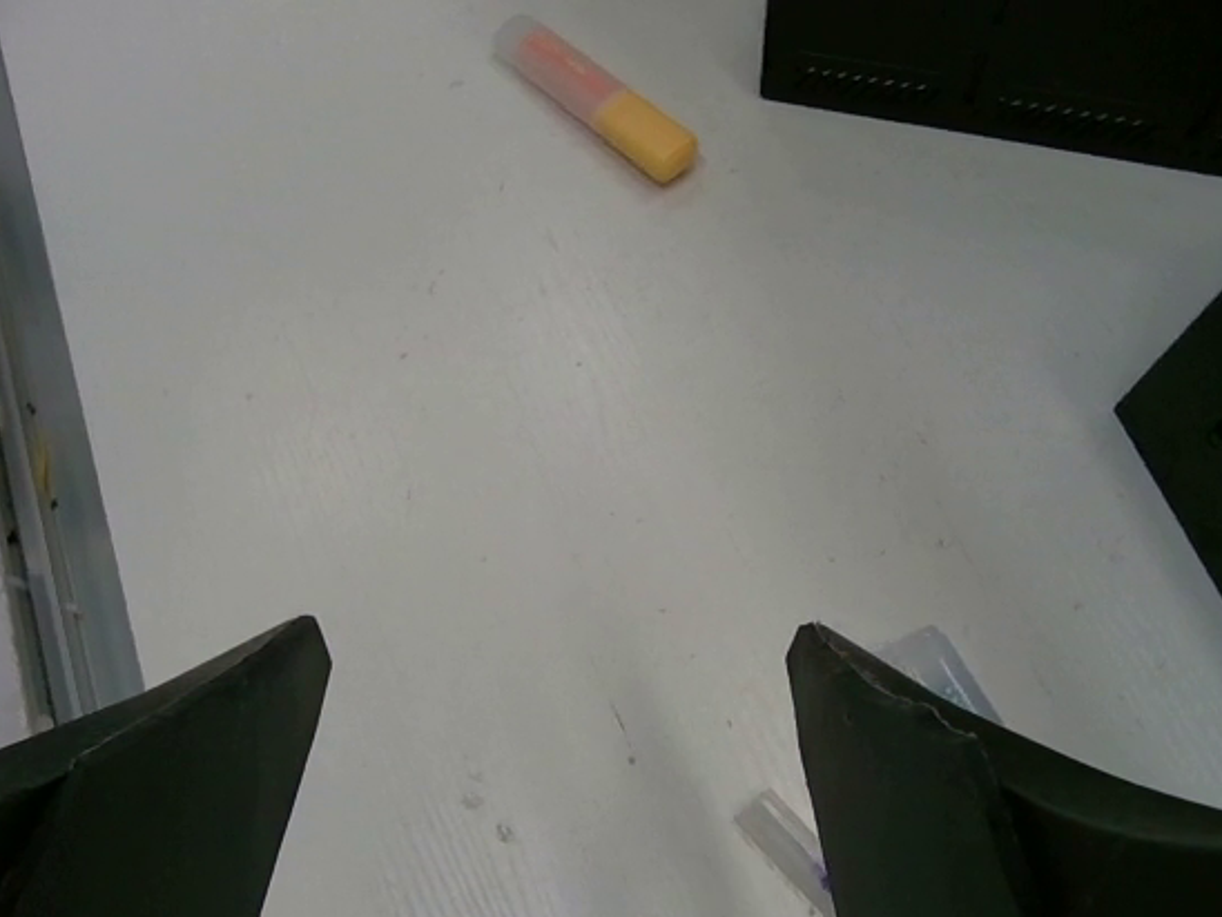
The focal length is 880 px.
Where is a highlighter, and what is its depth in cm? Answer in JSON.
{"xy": [563, 72], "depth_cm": 37.6}
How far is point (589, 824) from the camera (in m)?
0.286
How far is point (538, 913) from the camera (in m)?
0.278
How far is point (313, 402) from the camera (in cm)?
35.3
